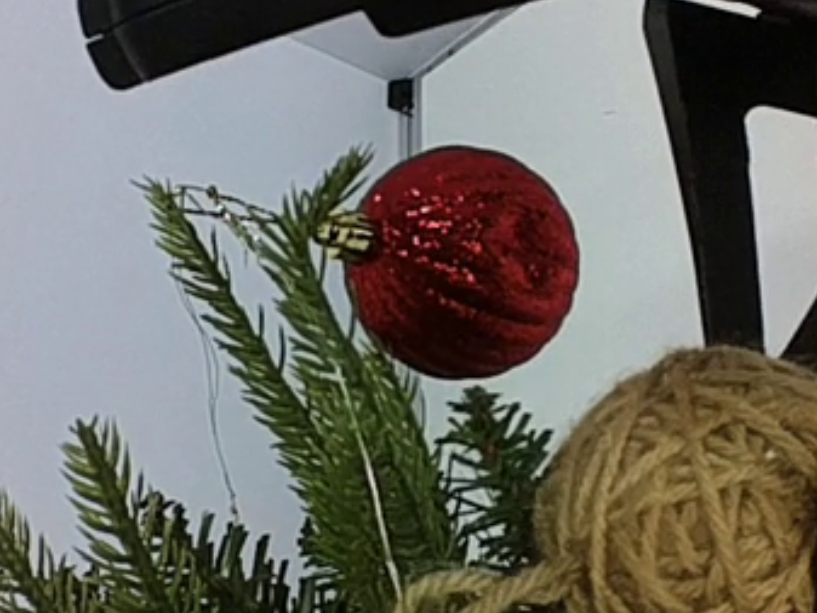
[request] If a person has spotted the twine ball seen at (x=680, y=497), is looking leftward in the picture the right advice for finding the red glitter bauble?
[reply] Yes.
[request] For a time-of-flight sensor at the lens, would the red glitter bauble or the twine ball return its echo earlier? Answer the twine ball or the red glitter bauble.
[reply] The twine ball.
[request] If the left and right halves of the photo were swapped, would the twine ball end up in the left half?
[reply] Yes.
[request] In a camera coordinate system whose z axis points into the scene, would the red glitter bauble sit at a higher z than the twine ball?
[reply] Yes.
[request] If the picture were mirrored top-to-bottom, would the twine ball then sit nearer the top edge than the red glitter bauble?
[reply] Yes.
